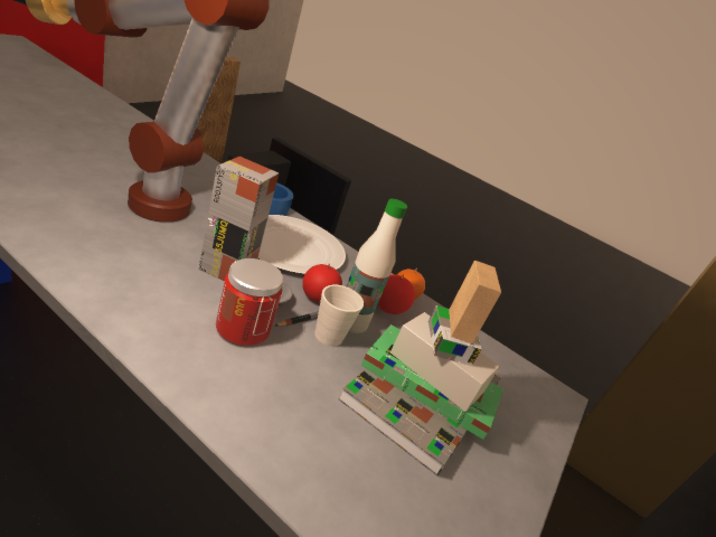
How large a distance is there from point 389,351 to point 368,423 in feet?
0.37

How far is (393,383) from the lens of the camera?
69.7 centimetres

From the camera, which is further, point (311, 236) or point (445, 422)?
point (311, 236)

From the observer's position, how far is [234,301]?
2.163 feet

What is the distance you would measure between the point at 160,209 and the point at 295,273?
0.27 metres

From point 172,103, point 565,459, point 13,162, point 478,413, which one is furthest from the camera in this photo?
point 13,162

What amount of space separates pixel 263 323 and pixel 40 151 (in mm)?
673

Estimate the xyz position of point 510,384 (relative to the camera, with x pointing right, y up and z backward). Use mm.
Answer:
(262, -199, -827)

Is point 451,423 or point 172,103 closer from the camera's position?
point 451,423

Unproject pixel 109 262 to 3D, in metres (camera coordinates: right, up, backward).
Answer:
(-0.393, 0.010, -0.762)

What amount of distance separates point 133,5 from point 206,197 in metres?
0.37

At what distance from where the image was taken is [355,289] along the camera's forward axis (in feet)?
2.53

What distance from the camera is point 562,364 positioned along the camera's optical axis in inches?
103.18

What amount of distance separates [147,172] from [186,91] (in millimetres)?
183

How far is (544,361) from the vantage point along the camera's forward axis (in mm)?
2583

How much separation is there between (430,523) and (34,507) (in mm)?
1187

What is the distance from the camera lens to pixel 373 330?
831 millimetres

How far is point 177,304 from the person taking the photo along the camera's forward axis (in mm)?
730

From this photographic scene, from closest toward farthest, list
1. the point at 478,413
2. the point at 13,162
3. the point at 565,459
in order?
the point at 478,413 < the point at 565,459 < the point at 13,162

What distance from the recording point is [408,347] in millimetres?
692

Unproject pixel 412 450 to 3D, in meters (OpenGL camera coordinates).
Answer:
(0.071, -0.237, -0.628)

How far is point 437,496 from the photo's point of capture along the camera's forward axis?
59.0 centimetres
